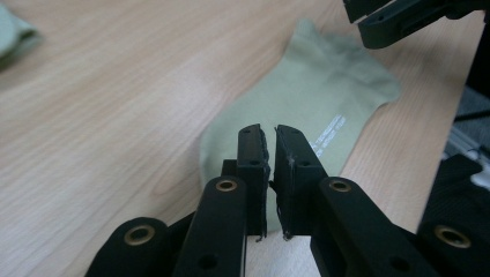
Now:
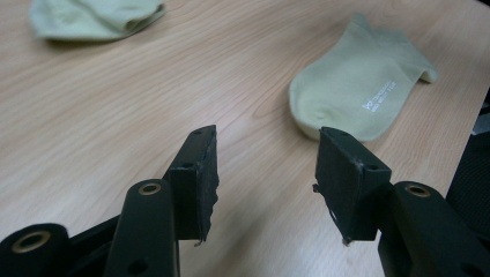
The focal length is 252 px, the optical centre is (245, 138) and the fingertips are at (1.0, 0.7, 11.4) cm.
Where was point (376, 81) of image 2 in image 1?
[323, 113]
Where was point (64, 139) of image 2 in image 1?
out of view
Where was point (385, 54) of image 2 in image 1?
[338, 73]
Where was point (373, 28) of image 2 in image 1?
[325, 37]
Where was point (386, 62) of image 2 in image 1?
[338, 86]
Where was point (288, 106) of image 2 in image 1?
[198, 172]
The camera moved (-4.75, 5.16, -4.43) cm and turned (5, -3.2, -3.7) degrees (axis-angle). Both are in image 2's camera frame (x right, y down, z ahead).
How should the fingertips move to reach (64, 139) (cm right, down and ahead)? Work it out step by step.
Same point in image 1: out of view, so can't triangulate
Estimated depth ≈ 13.8 cm
Right of the camera = (x - centre x) × depth / focal length = (64 - 245) × 13.8 / 252 = -9.9 cm
Down from the camera = (y - centre y) × depth / focal length = (139 - 138) × 13.8 / 252 = 0.1 cm
From the fingertips = (right, down, depth) - fingertips = (-9.9, 0.1, 13.8) - (1.0, 0.7, 11.4) = (-10.9, -0.6, 2.4) cm
Is that point where the fingertips would close? no
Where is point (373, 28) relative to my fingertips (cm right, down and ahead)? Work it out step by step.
Same point in image 1: (325, 37)
Lens distortion: small
With the camera's turn undone = (325, 37) rotated by (-5, 3.2, 3.7) degrees = (344, 66)
Disparity in y = 66 - 28 = 38 px
Pixels from centre = 66 - 138 = -72 px
Depth = (focal length × move down - pixels from centre × move ahead) / disparity = (252 × 5.16 - (-72) × (-4.43)) / 38 = (1300.32 - 318.96) / 38 = 981.36 / 38 = 25.8 cm
Right of the camera ≈ 13.3 cm
Down from the camera ≈ -11.5 cm
From the fingertips = (right, down, depth) - fingertips = (13.3, -11.5, 25.8) - (1.0, 0.7, 11.4) = (12.3, -12.2, 14.4) cm
Is that point where the fingertips would close? no
